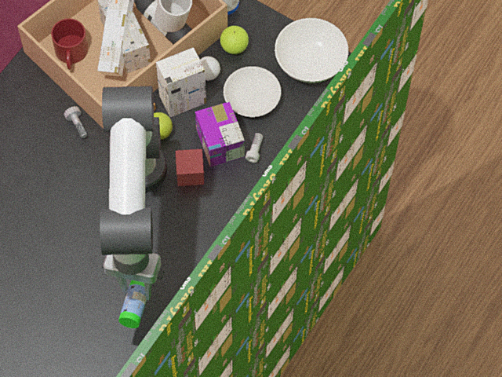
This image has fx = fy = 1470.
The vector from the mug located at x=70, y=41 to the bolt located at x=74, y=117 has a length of 0.22 m.
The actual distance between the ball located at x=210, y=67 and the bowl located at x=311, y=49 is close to 0.26 m.
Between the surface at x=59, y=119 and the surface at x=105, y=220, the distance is 0.64 m.
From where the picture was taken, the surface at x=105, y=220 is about 2.94 m away.
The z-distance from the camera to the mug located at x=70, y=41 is 3.60 m.
